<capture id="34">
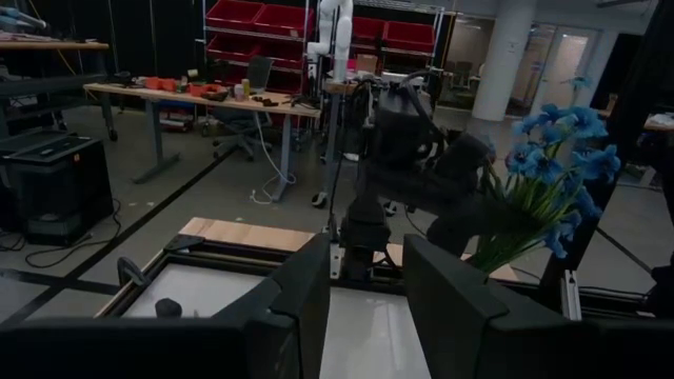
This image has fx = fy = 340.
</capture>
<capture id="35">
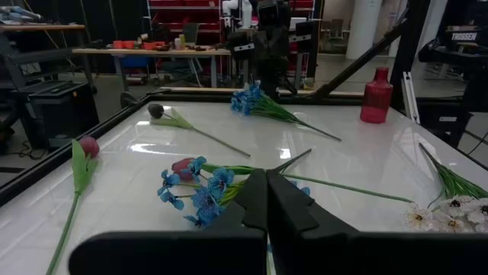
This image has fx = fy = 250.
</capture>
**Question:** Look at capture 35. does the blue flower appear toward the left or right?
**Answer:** left

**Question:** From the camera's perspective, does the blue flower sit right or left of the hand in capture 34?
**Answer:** right

